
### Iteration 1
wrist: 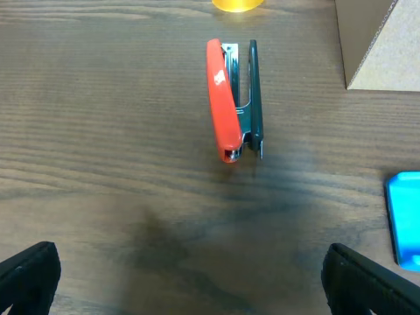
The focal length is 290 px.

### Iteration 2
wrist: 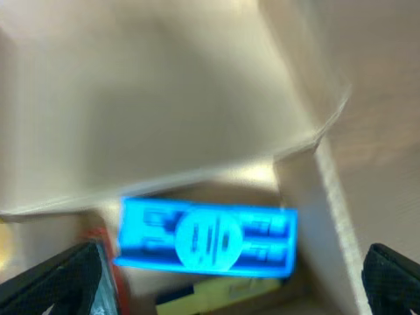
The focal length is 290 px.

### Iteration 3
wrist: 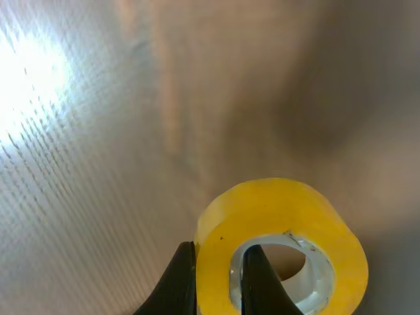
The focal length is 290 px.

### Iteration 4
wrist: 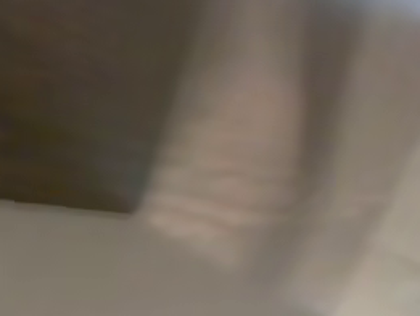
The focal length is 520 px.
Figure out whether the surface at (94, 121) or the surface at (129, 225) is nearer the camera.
surface at (94, 121)
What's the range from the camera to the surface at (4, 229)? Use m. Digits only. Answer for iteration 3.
0.164
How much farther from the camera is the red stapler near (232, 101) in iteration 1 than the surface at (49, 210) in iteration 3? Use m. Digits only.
0.029
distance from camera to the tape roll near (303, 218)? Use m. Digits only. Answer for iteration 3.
0.081
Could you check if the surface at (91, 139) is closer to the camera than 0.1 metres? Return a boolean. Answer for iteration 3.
false
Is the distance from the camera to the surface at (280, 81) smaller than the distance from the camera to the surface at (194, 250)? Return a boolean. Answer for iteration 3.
false
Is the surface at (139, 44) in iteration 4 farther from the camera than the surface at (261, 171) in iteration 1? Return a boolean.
true
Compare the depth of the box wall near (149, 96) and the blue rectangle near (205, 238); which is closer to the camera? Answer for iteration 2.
blue rectangle
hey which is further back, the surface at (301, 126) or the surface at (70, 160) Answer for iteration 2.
surface at (70, 160)
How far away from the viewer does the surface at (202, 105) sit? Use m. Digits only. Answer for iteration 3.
0.155
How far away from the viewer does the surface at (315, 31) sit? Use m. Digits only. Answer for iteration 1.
0.251
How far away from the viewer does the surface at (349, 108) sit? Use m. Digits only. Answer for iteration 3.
0.170
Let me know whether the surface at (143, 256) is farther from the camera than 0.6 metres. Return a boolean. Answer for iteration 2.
false
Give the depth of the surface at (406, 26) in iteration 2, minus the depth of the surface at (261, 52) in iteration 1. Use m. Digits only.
0.078
